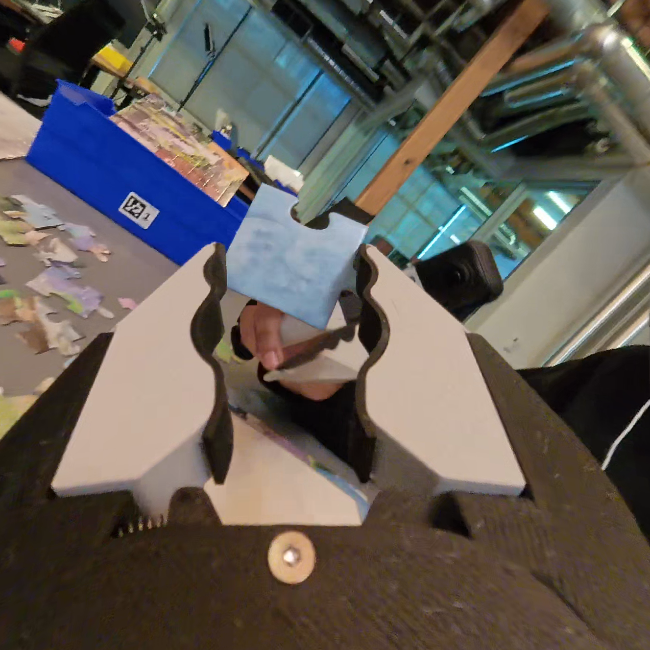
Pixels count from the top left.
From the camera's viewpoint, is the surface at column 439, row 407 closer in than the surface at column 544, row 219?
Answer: Yes
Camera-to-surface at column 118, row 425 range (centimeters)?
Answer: 7.1 cm
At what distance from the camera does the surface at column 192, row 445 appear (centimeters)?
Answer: 6.9 cm
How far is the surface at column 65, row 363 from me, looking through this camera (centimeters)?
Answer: 24.0 cm
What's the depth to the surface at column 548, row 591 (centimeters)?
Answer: 5.3 cm
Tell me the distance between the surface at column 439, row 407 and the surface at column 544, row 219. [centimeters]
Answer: 478.0 cm
